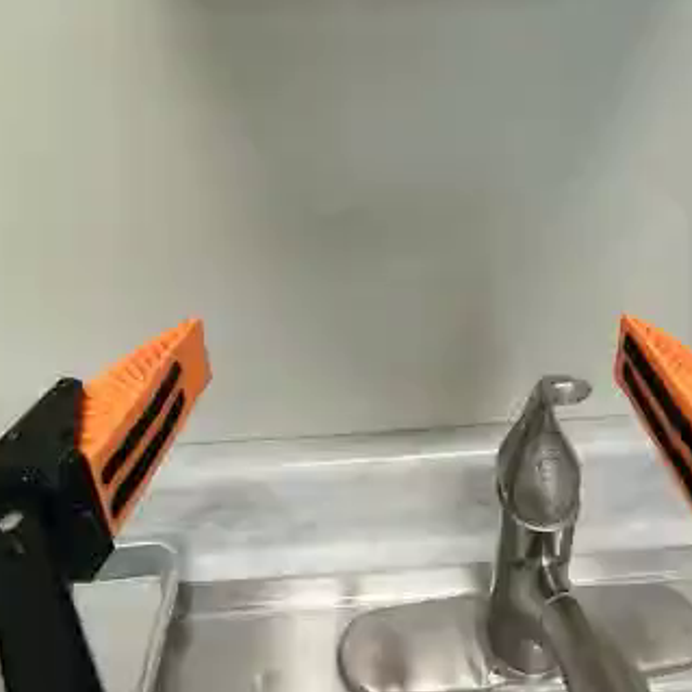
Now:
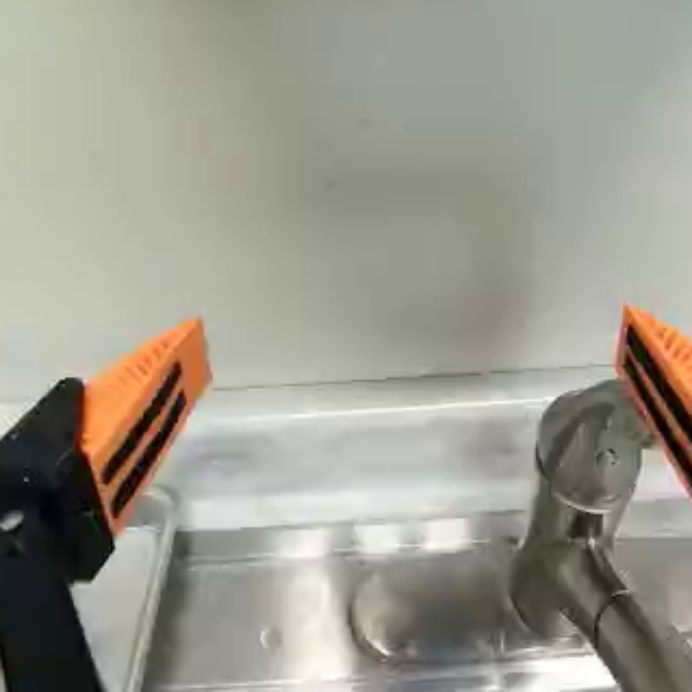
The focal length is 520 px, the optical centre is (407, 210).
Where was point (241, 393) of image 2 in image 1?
[241, 445]
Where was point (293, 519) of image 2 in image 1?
[287, 570]
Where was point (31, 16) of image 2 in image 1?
[106, 130]
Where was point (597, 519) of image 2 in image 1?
[549, 538]
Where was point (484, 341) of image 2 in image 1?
[460, 395]
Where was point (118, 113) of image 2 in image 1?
[163, 201]
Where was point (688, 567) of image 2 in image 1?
[652, 610]
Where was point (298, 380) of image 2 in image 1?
[295, 433]
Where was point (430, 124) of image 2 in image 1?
[407, 208]
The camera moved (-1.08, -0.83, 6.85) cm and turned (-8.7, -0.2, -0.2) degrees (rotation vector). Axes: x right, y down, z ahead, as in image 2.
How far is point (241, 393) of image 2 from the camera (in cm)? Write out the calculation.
In image 1: (241, 445)
Lens distortion: small
Without the rotation = (241, 445) rotated by (8.7, 0.2, 0.2) degrees = (251, 355)
Disparity in y = 355 − 393 = -38 px
Pixels from centre = 355 − 210 = 145 px
Depth = (focal length × move down − pixels from centre × move ahead) / disparity = (520 × (-0.83) − 145 × 6.85) / (-38) = (-431.6 − 993.25) / (-38) = -1424.85 / (-38) = 37.5 cm
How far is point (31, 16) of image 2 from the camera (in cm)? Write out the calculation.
In image 1: (106, 130)
Lens distortion: small
Without the rotation = (106, 130) rotated by (8.7, 0.2, 0.2) degrees = (98, 46)
Disparity in x = 98 − 31 = 67 px
Pixels from centre = 98 − 407 = -309 px
Depth = (focal length × move right − pixels from centre × move ahead) / disparity = (520 × (-1.08) − (-309) × 6.85) / 67 = (-561.6 − (-2116.65)) / 67 = 1555.05 / 67 = 23.2 cm
